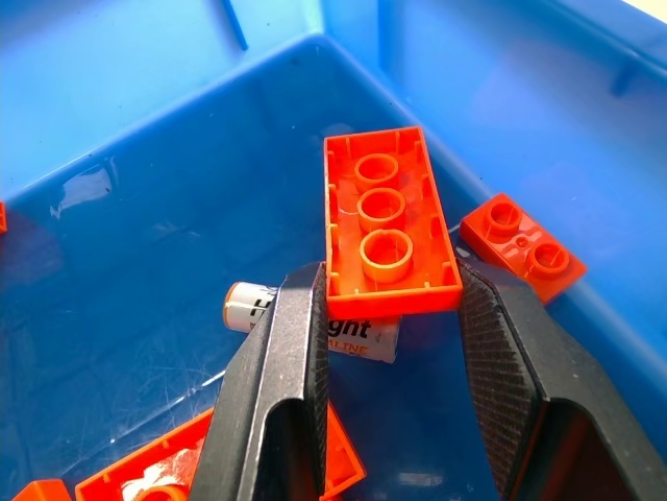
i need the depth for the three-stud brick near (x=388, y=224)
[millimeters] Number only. 96
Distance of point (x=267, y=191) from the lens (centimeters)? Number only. 16
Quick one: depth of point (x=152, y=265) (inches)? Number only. 6
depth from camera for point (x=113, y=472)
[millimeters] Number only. 102
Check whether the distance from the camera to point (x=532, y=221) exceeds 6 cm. yes
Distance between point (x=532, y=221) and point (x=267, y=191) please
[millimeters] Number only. 91
